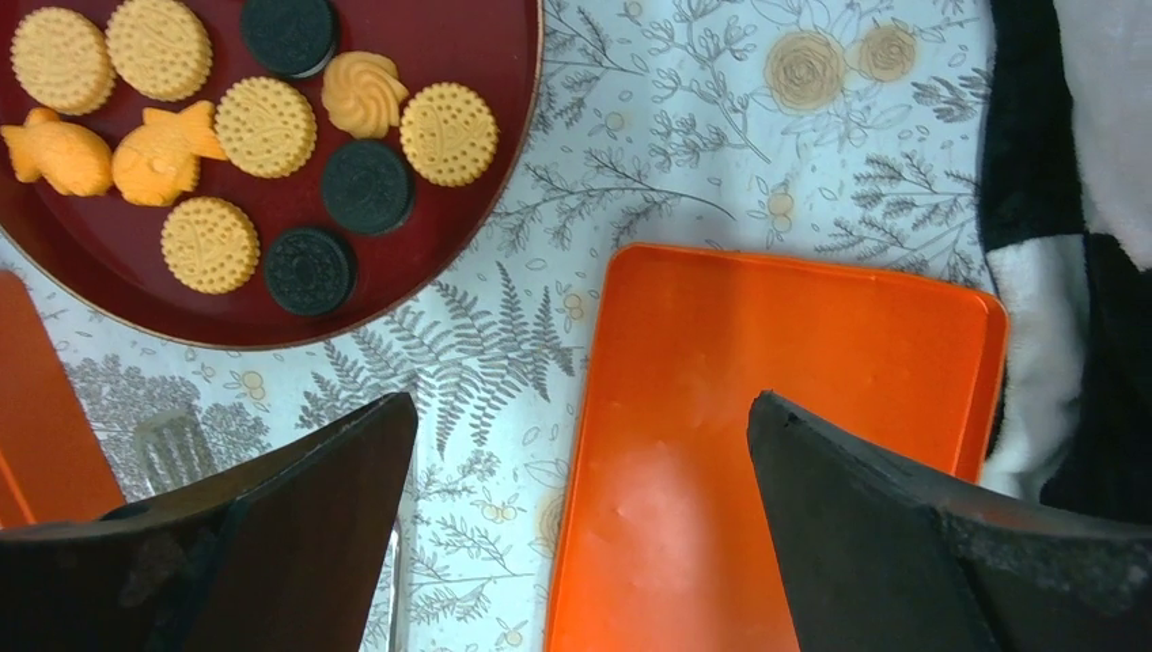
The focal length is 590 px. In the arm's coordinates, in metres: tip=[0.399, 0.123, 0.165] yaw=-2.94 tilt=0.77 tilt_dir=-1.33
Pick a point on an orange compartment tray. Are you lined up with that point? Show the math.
Orange compartment tray: pixel (870, 342)
Where the gripper would land, going straight down: (593, 335)
Offset right in the picture: about 0.143 m
Offset up in the picture: about -0.005 m
Picture right, in the arm's axes = (cos(yaw), sin(yaw)) = (cos(-2.94), sin(-2.94)) = (-0.980, -0.200)
Picture up, in the arm's axes = (-sin(yaw), cos(yaw)) = (0.200, -0.980)
Move = offset right * picture right + offset up * picture up = 0.143 * (-0.980, -0.200) + (-0.005) * (0.200, -0.980) = (-0.141, -0.024) m
New position = tip + move = (0.399, 0.123) + (-0.141, -0.024) = (0.258, 0.099) m
Distance to move = sqrt((-0.141)^2 + (-0.024)^2) = 0.143 m
Lined up (within 0.02 m)? 0.143 >= 0.02, so no
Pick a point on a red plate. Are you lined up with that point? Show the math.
Red plate: pixel (466, 41)
Where the gripper would land, going straight down: (593, 335)
Offset right in the picture: about -0.063 m
Offset up in the picture: about 0.148 m
Picture right, in the arm's axes = (cos(yaw), sin(yaw)) = (cos(-2.94), sin(-2.94)) = (-0.980, -0.200)
Picture up, in the arm's axes = (-sin(yaw), cos(yaw)) = (0.200, -0.980)
Move = offset right * picture right + offset up * picture up = -0.063 * (-0.980, -0.200) + 0.148 * (0.200, -0.980) = (0.091, -0.132) m
New position = tip + move = (0.399, 0.123) + (0.091, -0.132) = (0.490, -0.009) m
Distance to move = sqrt(0.091^2 + (-0.132)^2) = 0.160 m
Lined up (within 0.02 m)? 0.160 >= 0.02, so no
